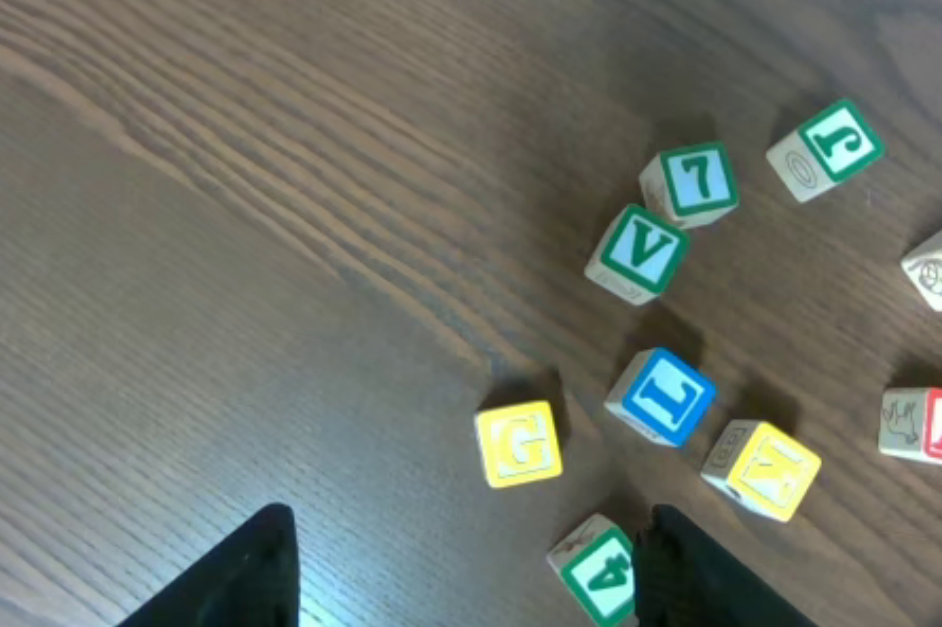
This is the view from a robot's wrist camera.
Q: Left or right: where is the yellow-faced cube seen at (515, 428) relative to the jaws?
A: right
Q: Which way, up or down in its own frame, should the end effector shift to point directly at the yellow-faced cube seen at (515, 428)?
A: down
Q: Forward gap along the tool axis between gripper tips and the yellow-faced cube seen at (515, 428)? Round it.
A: 15 cm
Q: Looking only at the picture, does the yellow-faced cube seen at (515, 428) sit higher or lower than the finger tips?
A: higher
